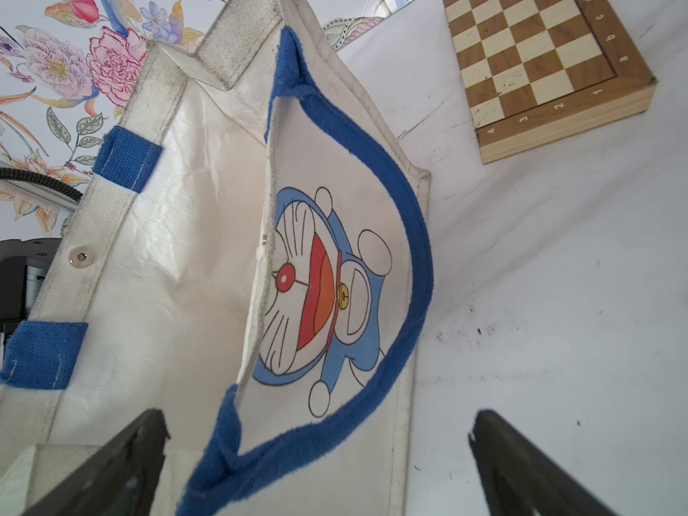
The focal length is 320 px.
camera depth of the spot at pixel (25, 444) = 6in
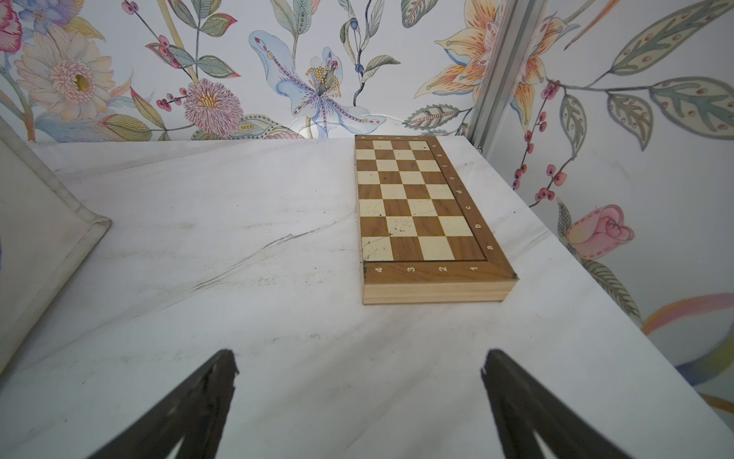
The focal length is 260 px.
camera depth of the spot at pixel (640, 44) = 10in
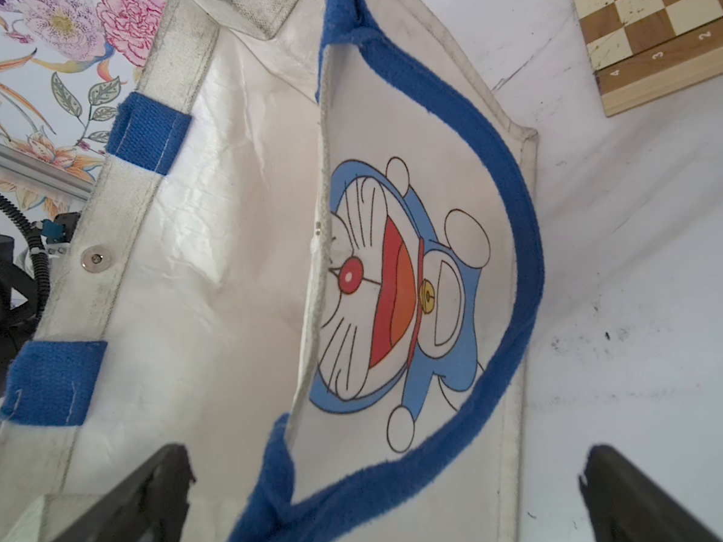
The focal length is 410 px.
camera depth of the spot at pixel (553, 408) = 10in
